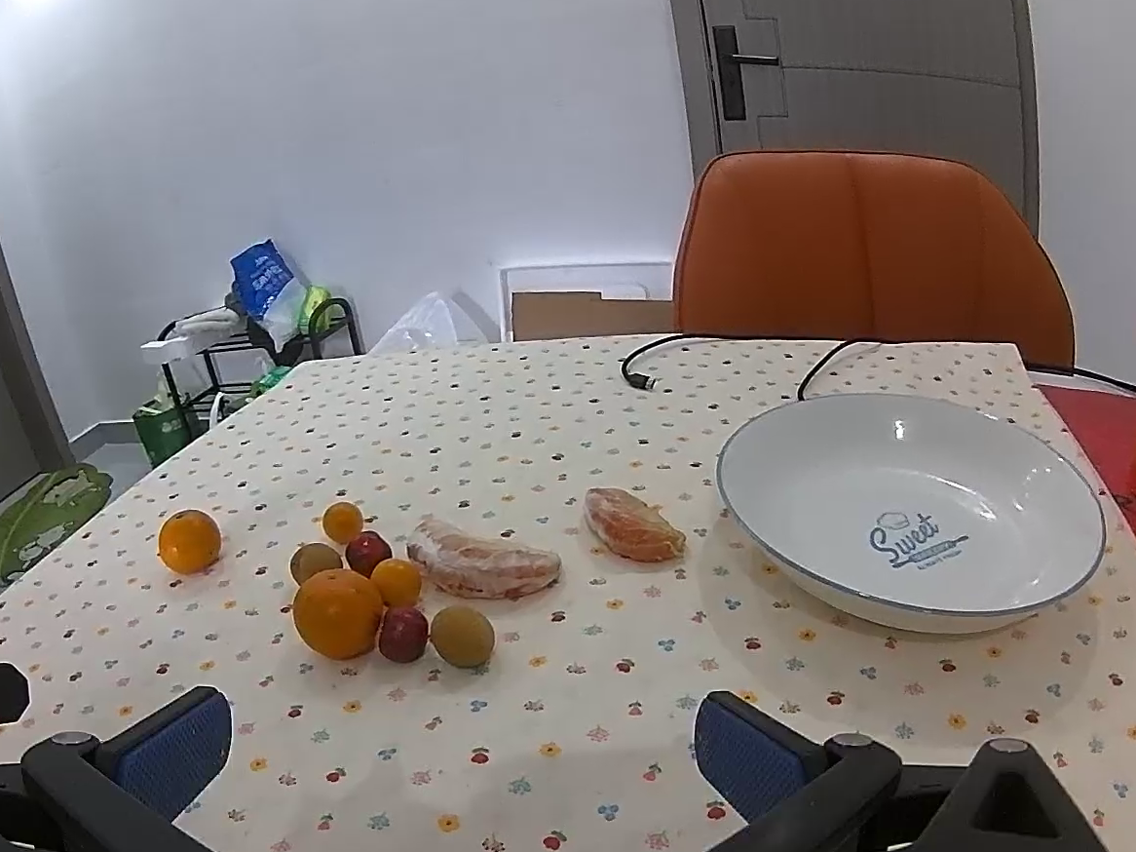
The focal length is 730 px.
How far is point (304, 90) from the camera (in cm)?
173.8
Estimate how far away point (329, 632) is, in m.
0.319
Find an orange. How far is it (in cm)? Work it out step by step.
Location: (338, 608)
Endpoints: (325, 655), (348, 570)
Size in the image = √((348 − 325)² + (655 − 570)²) = 88 px
Physical size ≈ 4.0 cm
Distance = focal length × physical size ÷ size in the image = 730 × 4.0 ÷ 88 = 33.2 cm
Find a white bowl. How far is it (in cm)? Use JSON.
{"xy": [927, 516], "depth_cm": 33.0}
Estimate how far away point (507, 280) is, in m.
1.841
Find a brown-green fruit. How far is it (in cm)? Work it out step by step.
Location: (463, 635)
Endpoints: (430, 631), (493, 642)
Size in the image = √((493 − 430)² + (642 − 631)²) = 64 px
Physical size ≈ 2.7 cm
Distance = focal length × physical size ÷ size in the image = 730 × 2.7 ÷ 64 = 30.8 cm
